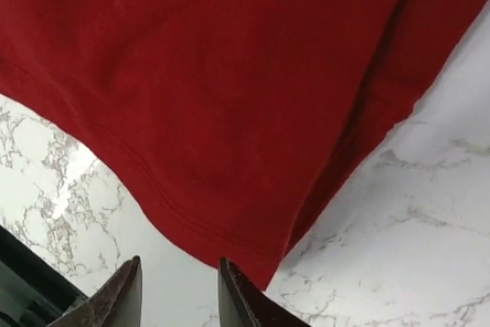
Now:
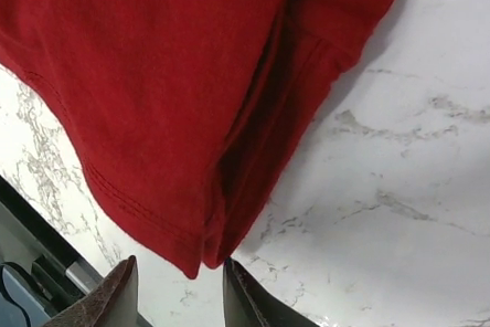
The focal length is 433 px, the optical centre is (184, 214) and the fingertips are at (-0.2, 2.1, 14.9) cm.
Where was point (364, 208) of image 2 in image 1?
[397, 221]
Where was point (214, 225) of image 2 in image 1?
[285, 244]
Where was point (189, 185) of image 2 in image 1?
[283, 209]
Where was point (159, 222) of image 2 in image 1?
[244, 244]
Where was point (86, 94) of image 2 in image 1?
[177, 140]
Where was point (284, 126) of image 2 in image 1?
[341, 163]
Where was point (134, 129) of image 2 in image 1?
[225, 168]
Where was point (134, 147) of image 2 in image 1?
[224, 183]
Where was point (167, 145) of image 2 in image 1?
[260, 179]
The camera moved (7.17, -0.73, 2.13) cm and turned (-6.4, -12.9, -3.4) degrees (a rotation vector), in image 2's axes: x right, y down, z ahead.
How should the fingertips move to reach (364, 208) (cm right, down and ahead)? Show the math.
Match in image 1: (397, 221)
Lens distortion: small
Corrected for the turn = (397, 221) rotated by (6.4, 12.9, 3.4) degrees = (537, 188)
Disparity in x = 537 − 364 = 173 px
Pixels from centre = 537 − 184 = 353 px
Depth = (focal length × move right − pixels from centre × move ahead) ÷ disparity = (433 × 7.17 − 353 × 2.13) ÷ 173 = (3104.61 − 751.89) ÷ 173 = 2352.72 ÷ 173 = 13.6 cm
Right of the camera = (x − centre x) × depth ÷ focal length = (364 − 184) × 13.6 ÷ 433 = 5.7 cm
Down from the camera = (y − centre y) × depth ÷ focal length = (208 − 214) × 13.6 ÷ 433 = -0.2 cm
Offset = (right, down, depth) − fingertips = (5.7, -0.2, 13.6) − (-0.2, 2.1, 14.9) = (5.9, -2.3, -1.3) cm
Between the fingers? no
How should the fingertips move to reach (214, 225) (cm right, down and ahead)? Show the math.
Match in image 1: (285, 244)
Lens distortion: small
Corrected for the turn = (285, 244) rotated by (6.4, 12.9, 3.4) degrees = (394, 205)
Disparity in x = 394 − 214 = 180 px
Pixels from centre = 394 − 184 = 210 px
Depth = (focal length × move right − pixels from centre × move ahead) ÷ disparity = (433 × 7.17 − 210 × 2.13) ÷ 180 = (3104.61 − 447.3) ÷ 180 = 2657.31 ÷ 180 = 14.8 cm
Right of the camera = (x − centre x) × depth ÷ focal length = (214 − 184) × 14.8 ÷ 433 = 1.0 cm
Down from the camera = (y − centre y) × depth ÷ focal length = (225 − 214) × 14.8 ÷ 433 = 0.4 cm
Offset = (right, down, depth) − fingertips = (1.0, 0.4, 14.8) − (-0.2, 2.1, 14.9) = (1.2, -1.7, -0.1) cm
Between the fingers? maybe
